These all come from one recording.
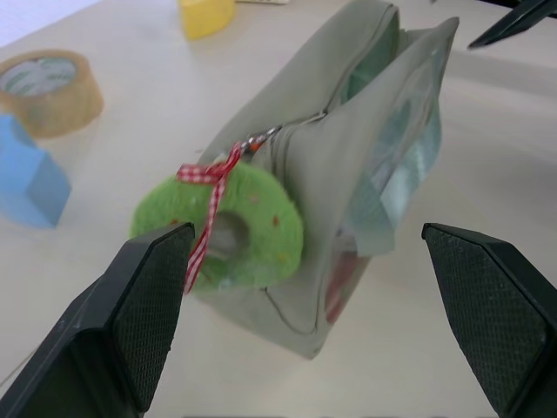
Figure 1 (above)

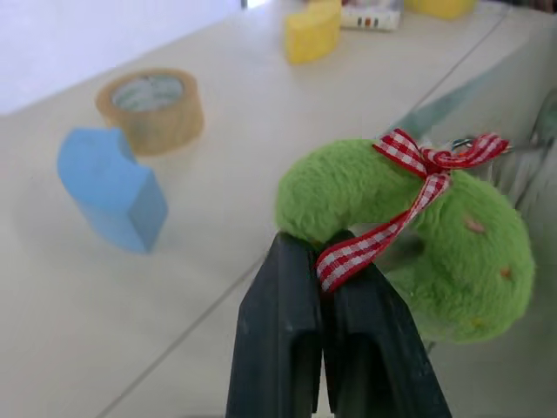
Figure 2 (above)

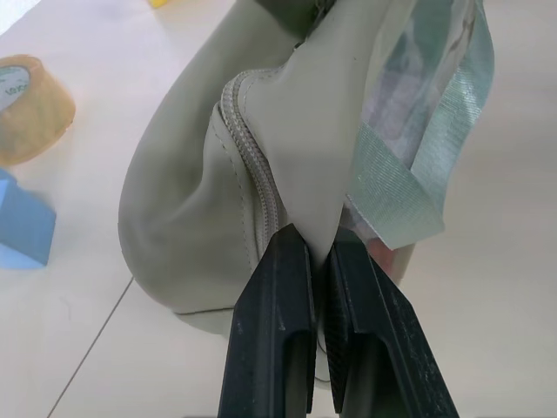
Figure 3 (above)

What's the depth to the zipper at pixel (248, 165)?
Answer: approximately 9.0 centimeters
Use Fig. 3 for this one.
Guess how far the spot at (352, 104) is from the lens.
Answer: approximately 8.2 centimeters
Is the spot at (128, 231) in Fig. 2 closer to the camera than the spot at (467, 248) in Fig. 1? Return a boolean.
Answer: false
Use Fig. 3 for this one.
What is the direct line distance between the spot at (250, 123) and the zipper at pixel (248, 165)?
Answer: approximately 1.1 centimeters
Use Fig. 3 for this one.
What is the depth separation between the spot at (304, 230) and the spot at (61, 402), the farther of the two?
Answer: approximately 13.6 centimeters
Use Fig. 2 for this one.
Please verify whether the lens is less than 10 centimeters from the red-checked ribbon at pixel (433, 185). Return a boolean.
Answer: true
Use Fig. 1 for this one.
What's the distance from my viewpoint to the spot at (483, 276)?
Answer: approximately 7.5 centimeters
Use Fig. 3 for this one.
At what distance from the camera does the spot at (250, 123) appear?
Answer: approximately 8.7 centimeters
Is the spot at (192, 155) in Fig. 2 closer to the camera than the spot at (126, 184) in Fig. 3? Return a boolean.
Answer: false
